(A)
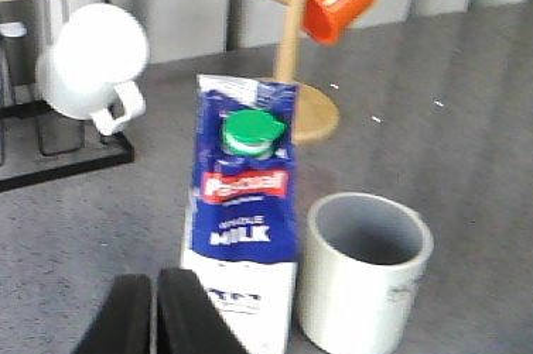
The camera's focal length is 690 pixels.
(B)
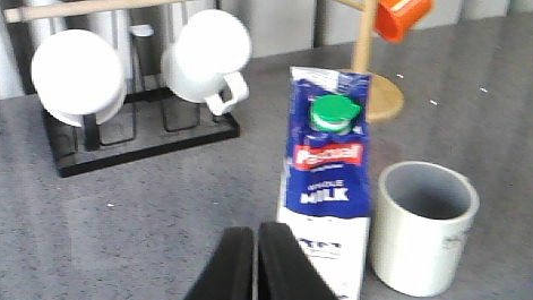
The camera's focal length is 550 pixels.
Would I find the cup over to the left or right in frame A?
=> right
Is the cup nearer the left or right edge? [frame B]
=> right
